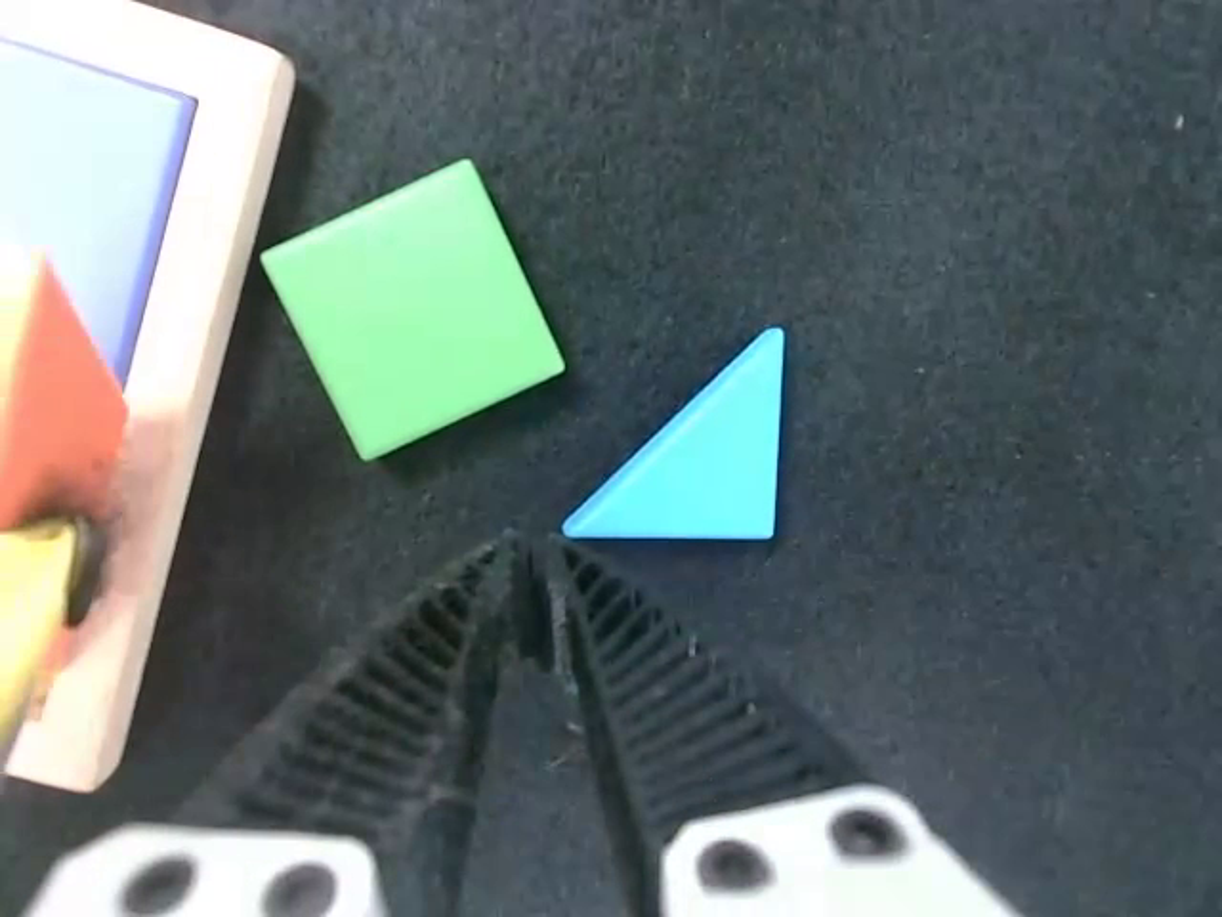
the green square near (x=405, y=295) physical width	3.5 centimeters
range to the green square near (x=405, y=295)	13.1 centimeters
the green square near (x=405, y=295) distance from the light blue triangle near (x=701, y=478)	5.4 centimeters
